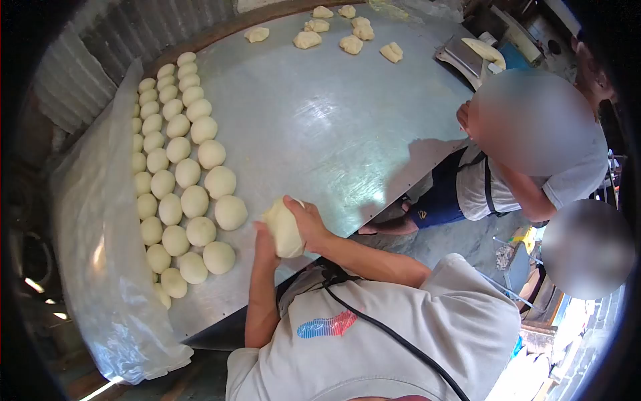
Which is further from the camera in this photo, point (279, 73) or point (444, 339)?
point (279, 73)

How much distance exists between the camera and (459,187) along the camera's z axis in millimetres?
603

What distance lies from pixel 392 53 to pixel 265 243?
0.867 m

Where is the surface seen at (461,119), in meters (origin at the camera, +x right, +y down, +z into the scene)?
(0.378, -0.231, 0.426)

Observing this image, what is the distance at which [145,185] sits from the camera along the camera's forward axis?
1.471ft

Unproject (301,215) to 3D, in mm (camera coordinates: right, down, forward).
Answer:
(-37, 18, 374)

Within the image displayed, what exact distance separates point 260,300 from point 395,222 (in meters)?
0.851

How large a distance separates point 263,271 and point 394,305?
0.248 metres

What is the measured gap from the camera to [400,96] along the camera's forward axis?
0.650 meters

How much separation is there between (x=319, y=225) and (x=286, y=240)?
6.6cm

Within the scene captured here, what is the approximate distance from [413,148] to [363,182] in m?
0.230

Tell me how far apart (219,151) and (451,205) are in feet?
2.595

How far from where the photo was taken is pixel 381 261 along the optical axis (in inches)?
13.91

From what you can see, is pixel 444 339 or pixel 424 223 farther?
pixel 424 223

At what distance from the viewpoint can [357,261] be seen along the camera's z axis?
1.199 ft

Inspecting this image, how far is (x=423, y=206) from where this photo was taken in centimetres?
80.7

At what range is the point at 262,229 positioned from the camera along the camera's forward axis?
1.168 feet

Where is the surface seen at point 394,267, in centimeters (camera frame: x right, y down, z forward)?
(13.2, 11.3, 34.6)

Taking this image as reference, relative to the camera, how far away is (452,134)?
64.2cm

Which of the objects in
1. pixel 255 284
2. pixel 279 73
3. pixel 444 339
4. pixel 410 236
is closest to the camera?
pixel 444 339

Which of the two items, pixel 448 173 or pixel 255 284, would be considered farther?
pixel 448 173

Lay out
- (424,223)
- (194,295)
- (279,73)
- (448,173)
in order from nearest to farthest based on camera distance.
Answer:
(194,295) < (279,73) < (448,173) < (424,223)

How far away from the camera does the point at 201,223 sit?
453 millimetres
